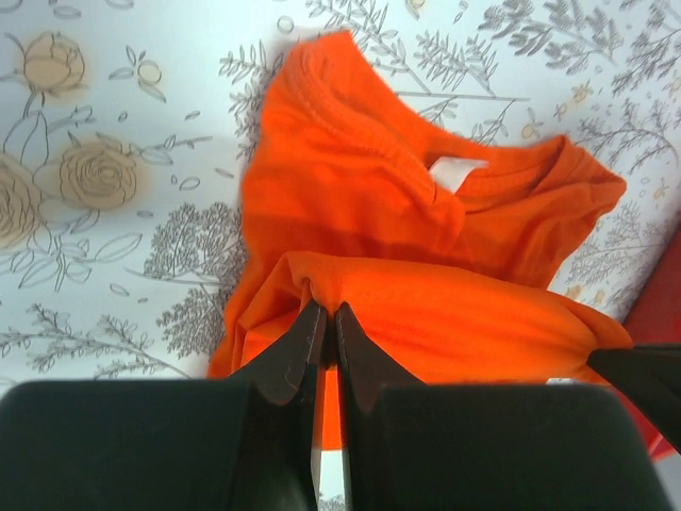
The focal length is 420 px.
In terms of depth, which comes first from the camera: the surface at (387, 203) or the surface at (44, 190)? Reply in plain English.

Looking at the surface at (387, 203) and the surface at (44, 190), what sits nearer the lens is the surface at (44, 190).

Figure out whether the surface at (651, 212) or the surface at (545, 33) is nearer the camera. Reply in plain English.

Of the two, the surface at (545, 33) and the surface at (651, 212), the one nearest the camera is the surface at (545, 33).

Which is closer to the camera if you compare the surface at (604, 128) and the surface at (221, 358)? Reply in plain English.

Between the surface at (604, 128) and the surface at (221, 358), the lens is nearest to the surface at (221, 358).

